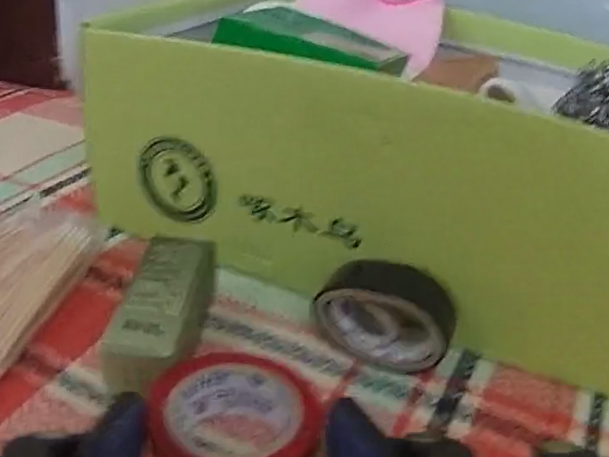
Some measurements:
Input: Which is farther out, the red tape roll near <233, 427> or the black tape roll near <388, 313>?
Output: the black tape roll
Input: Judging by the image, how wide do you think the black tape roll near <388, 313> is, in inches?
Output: about 1.7 inches
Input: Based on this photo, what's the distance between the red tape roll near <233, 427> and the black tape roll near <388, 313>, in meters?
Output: about 0.066 meters
